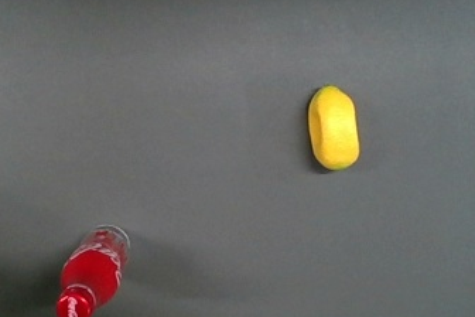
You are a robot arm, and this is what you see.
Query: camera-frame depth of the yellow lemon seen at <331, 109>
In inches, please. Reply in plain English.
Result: 21.4 in, roughly.
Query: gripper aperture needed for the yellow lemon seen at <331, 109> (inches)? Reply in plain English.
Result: Around 1.8 in across.
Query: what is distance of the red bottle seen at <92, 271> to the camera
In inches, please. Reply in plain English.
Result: 18.3 in.
